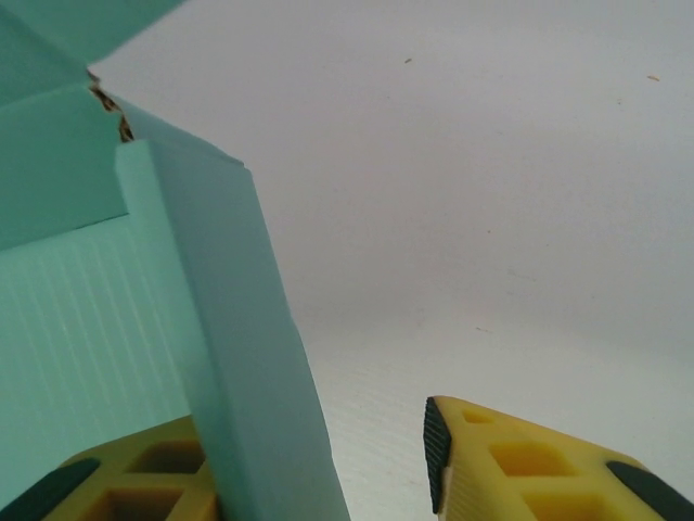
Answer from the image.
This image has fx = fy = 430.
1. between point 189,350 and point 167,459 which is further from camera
Point 167,459
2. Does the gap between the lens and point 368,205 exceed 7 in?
Yes
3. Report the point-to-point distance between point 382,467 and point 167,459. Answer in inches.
6.1 in
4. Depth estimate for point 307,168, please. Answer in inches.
9.5 in
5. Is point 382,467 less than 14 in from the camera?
Yes
